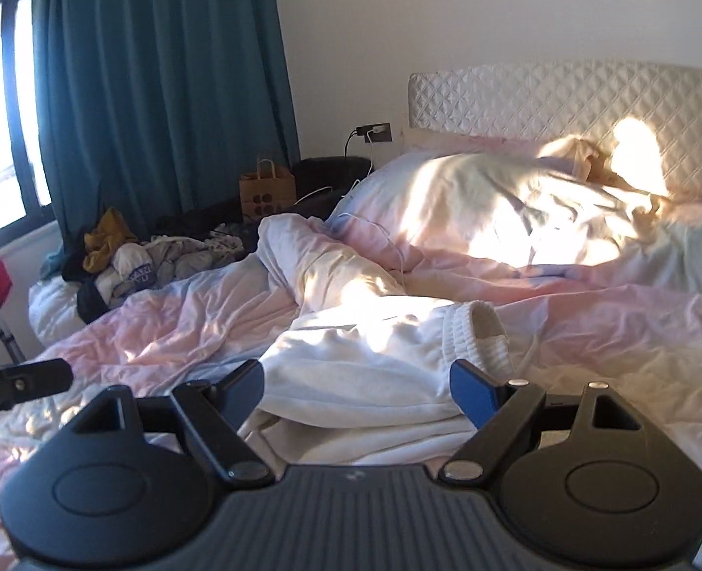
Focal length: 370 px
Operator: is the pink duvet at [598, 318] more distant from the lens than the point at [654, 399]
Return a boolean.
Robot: True
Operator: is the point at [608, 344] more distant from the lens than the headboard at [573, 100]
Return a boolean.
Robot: False
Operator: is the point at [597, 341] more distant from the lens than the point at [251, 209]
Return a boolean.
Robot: False
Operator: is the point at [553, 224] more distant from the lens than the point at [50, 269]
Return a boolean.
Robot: False
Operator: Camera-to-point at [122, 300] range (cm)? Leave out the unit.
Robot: 118.3
